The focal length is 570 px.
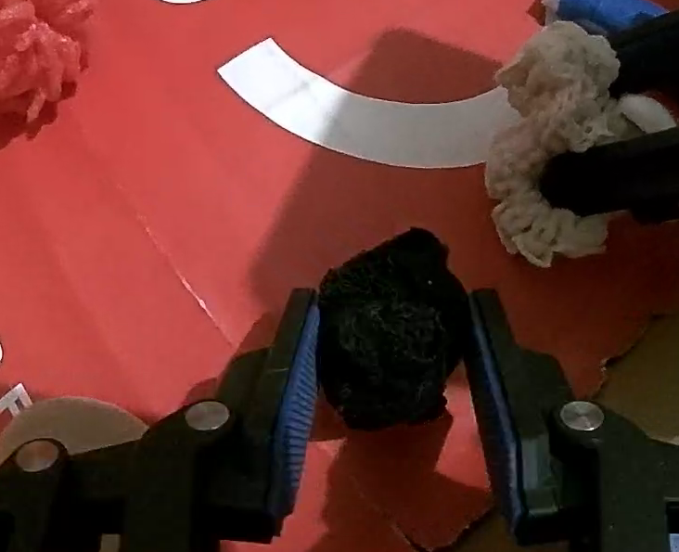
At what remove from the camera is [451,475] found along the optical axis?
13.0cm

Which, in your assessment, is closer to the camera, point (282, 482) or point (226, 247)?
point (282, 482)

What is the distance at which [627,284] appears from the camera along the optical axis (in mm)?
142

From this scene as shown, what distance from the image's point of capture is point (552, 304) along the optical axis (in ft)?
0.465

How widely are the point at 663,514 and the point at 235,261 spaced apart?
113mm

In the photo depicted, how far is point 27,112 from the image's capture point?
0.141m

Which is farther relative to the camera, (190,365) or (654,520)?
(190,365)

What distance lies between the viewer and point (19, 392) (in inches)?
5.32

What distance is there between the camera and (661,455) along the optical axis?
0.072 m

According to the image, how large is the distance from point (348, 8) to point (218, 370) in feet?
0.375

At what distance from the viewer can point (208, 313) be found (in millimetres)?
141

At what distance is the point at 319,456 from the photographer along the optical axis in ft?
0.436

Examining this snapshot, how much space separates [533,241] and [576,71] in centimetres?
4.2

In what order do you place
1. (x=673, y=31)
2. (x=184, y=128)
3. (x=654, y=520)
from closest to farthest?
(x=654, y=520) < (x=673, y=31) < (x=184, y=128)

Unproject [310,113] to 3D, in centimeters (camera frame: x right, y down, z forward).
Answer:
(-0.8, -4.5, 15.4)

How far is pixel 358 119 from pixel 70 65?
8.5 cm

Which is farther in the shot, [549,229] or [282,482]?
[549,229]

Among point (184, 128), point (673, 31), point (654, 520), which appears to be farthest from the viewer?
point (184, 128)

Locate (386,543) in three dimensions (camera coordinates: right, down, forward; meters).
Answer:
(0.009, 0.064, 0.124)

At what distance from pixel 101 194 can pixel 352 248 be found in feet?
0.231

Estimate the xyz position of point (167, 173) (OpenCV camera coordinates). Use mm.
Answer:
(-47, -27, 150)

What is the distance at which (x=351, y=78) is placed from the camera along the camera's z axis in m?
0.158

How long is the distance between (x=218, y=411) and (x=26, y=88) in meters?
0.108
